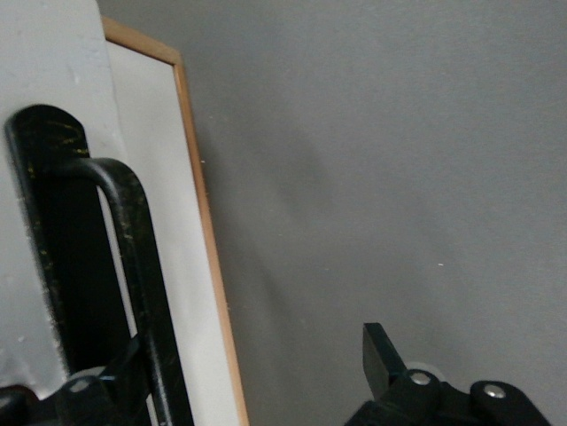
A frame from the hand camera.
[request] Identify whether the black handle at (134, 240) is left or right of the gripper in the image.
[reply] Left.
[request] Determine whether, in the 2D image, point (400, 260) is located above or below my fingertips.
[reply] Above.
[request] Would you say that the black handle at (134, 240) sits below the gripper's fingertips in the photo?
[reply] No.
